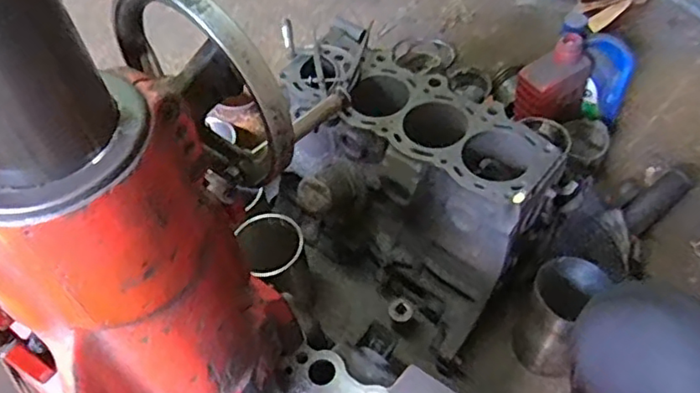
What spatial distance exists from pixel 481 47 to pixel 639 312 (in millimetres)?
1014

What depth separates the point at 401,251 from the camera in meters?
0.891

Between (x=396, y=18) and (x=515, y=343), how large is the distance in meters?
0.819

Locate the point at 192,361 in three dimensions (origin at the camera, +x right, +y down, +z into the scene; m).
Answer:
(-0.095, 0.099, 0.364)

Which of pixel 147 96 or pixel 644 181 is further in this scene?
pixel 644 181

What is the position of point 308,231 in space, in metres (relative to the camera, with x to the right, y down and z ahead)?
(-0.068, 0.058, 1.002)

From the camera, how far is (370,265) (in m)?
0.932

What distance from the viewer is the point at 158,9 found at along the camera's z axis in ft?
4.998

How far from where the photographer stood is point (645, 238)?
3.095 feet

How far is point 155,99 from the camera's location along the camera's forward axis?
28.0 cm

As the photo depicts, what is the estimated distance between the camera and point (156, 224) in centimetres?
27.7

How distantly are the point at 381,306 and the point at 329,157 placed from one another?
25.2 cm

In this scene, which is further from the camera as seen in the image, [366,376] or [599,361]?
[366,376]

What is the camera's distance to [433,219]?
82.6cm

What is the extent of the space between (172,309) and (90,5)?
147.6cm

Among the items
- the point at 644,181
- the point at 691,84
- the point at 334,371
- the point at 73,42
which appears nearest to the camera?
the point at 73,42

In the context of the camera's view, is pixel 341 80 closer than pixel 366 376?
No

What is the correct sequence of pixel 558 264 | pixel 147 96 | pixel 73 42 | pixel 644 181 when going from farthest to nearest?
1. pixel 644 181
2. pixel 558 264
3. pixel 147 96
4. pixel 73 42

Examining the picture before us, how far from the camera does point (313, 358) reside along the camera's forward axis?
22.50 inches

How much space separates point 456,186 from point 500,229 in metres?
0.074

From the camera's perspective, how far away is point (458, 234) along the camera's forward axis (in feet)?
2.648

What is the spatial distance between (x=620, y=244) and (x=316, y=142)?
479 millimetres

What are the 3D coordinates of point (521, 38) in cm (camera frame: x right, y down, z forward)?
(38.6, -35.4, 135.5)
